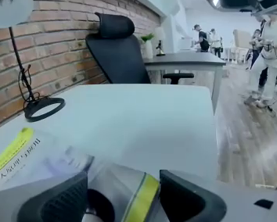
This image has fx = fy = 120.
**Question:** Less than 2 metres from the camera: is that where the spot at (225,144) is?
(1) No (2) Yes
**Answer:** (2)

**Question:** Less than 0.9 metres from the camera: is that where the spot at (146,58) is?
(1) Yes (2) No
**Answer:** (2)

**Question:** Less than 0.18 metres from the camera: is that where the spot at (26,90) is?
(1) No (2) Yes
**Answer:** (1)

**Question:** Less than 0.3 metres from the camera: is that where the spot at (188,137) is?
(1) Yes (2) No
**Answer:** (1)

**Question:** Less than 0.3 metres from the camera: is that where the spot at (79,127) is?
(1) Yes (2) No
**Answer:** (1)

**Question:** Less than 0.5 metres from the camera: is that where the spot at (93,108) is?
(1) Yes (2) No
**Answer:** (1)

